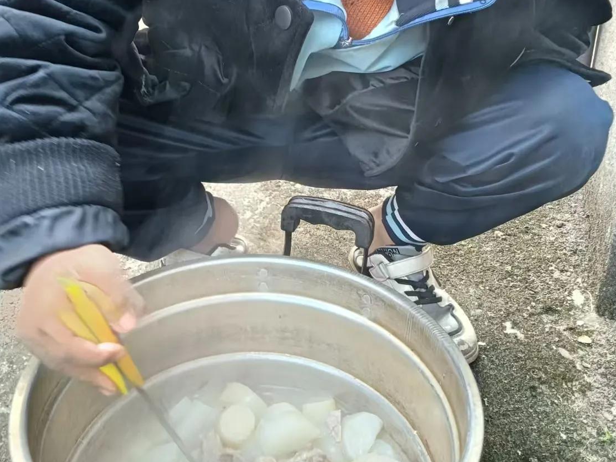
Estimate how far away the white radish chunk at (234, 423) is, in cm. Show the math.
Edges: (237, 404), (237, 447)
True span ≈ 6.4 cm
Apparent span = 447 − 404 = 43 px
Focal length ≈ 710 px
Distance = focal length × true span ÷ apparent span = 710 × 6.4 ÷ 43 = 105.7 cm
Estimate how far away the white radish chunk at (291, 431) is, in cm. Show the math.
Edges: (255, 431), (319, 431)
True span ≈ 9.4 cm
Apparent span = 319 − 255 = 64 px
Distance = focal length × true span ÷ apparent span = 710 × 9.4 ÷ 64 = 104.3 cm
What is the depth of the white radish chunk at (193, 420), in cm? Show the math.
Edges: (182, 439), (215, 408)
True span ≈ 6.9 cm
Apparent span = √((215 − 182)² + (439 − 408)²) = 45 px
Distance = focal length × true span ÷ apparent span = 710 × 6.9 ÷ 45 = 108.9 cm
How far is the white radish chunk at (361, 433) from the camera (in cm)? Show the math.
Edges: (357, 412), (357, 458)
True span ≈ 6.8 cm
Apparent span = 458 − 412 = 46 px
Distance = focal length × true span ÷ apparent span = 710 × 6.8 ÷ 46 = 105.0 cm
